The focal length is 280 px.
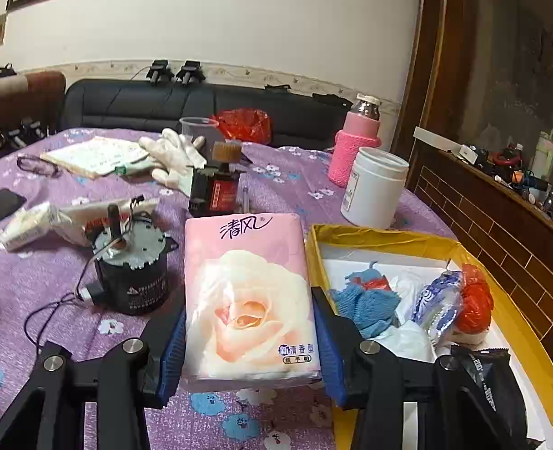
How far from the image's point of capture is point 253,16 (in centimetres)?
135.5

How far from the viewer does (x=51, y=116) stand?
4.027ft

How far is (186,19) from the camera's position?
1306mm

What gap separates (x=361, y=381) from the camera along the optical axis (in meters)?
0.070

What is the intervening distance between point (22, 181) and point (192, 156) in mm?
302

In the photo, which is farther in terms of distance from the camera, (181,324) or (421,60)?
(421,60)

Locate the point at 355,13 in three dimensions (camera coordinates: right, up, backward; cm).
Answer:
(56.0, 136.0, -138.6)

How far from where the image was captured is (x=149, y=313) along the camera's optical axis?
0.664 ft

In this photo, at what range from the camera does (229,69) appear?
1.505m

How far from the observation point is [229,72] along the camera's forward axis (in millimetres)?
1512

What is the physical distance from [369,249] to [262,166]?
314mm

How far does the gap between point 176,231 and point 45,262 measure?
0.489ft

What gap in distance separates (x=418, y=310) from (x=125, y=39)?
1.969 m

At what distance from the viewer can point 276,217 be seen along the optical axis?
0.129 m

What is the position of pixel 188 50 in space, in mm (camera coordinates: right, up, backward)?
(-515, 1073, -1410)

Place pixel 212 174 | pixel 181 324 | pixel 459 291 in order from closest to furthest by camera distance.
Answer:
pixel 181 324 → pixel 459 291 → pixel 212 174

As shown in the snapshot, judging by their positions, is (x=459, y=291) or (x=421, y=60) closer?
(x=459, y=291)

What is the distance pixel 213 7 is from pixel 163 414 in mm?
1871

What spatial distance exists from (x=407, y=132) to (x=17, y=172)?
1.774 meters

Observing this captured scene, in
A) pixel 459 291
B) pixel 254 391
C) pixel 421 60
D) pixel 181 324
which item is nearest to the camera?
pixel 181 324

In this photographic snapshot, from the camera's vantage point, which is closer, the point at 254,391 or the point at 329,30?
the point at 254,391

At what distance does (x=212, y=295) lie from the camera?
4.01 inches

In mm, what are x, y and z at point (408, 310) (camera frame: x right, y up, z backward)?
(123, -78, -229)
